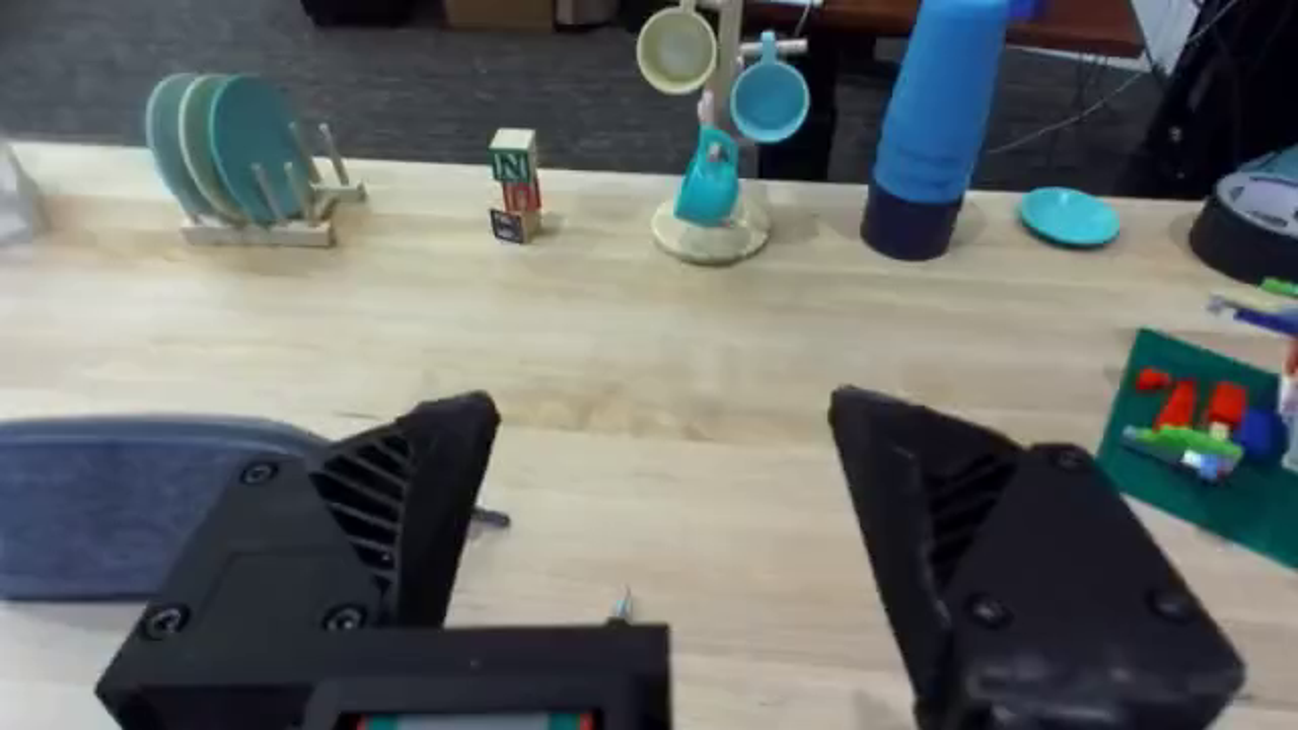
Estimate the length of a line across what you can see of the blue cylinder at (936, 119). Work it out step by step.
Real span ≈ 7.2 cm
Endpoints: (888, 102), (984, 137)
Apparent span = √((984 − 888)² + (137 − 102)²) = 102 px
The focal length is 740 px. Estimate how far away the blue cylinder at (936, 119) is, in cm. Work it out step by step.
Distance = focal length × real span ÷ apparent span = 740 × 7.2 ÷ 102 = 52.2 cm
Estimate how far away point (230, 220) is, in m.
0.607
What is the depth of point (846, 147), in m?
2.366
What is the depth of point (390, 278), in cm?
58.8
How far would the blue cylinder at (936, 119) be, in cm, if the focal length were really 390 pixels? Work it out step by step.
Distance = focal length × real span ÷ apparent span = 390 × 7.2 ÷ 102 = 27.5 cm
